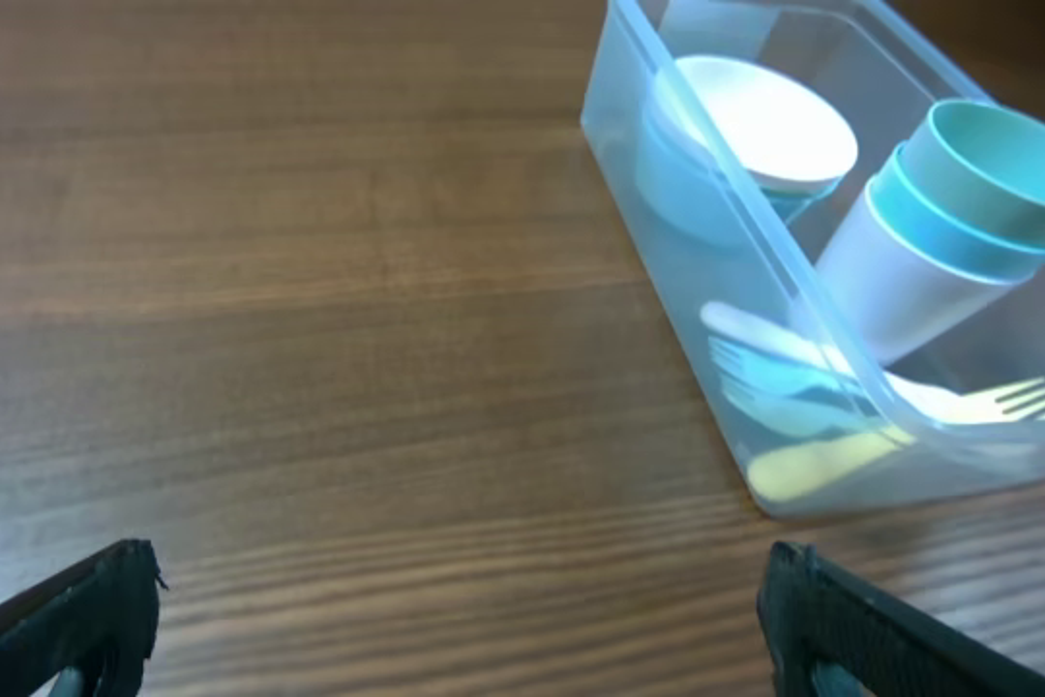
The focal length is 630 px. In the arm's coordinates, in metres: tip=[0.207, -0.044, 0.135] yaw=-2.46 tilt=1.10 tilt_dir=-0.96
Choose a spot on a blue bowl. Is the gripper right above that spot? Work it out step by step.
Blue bowl: pixel (978, 252)
Going straight down, the gripper lands: below the image
Gap right in the image ≈ 0.217 m
Gap up in the image ≈ 0.151 m
Image right, in the arm's axes = (cos(yaw), sin(yaw)) = (cos(-2.46), sin(-2.46)) = (-0.777, -0.630)
Image up, in the arm's axes = (-sin(yaw), cos(yaw)) = (0.630, -0.777)
Move = gap right × image right + gap up × image up = 0.217 × (-0.777, -0.630) + 0.151 × (0.630, -0.777) = (-0.073, -0.254) m
New position = tip + move = (0.207, -0.044) + (-0.073, -0.254) = (0.134, -0.298) m
Distance to move = √((-0.073)² + (-0.254)²) = 0.264 m
Lined up (within 0.02 m)? 0.264 ≥ 0.02, so no
